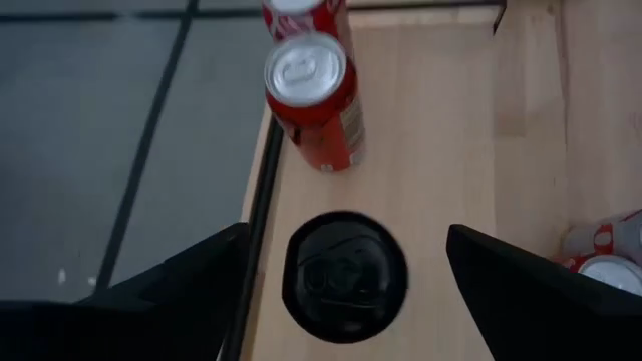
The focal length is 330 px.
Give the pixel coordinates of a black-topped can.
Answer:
(344, 276)

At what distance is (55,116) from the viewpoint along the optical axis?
1.64 metres

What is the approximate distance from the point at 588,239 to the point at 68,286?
1.72m

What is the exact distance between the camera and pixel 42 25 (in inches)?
73.06

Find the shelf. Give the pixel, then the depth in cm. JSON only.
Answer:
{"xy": [440, 150], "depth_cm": 30.3}

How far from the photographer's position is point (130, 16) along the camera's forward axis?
172.3 cm

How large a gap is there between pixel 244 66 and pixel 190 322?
5.403ft

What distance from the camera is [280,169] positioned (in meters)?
0.33

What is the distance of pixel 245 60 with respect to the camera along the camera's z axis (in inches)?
61.96

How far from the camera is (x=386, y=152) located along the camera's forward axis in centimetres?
31.2

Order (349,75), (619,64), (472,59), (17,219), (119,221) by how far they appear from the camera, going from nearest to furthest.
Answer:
(349,75) → (472,59) → (619,64) → (119,221) → (17,219)

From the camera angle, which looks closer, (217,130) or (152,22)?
(217,130)

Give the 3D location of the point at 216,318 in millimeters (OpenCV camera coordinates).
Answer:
(-26, 33, 80)

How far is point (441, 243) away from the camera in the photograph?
0.918 feet

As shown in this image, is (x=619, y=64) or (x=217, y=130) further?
(x=217, y=130)

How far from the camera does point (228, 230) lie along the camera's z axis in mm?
97

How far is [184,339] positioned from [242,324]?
25.4 cm

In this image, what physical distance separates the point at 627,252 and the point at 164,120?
166.7cm

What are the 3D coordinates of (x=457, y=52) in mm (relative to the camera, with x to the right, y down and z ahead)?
(136, -132, 325)
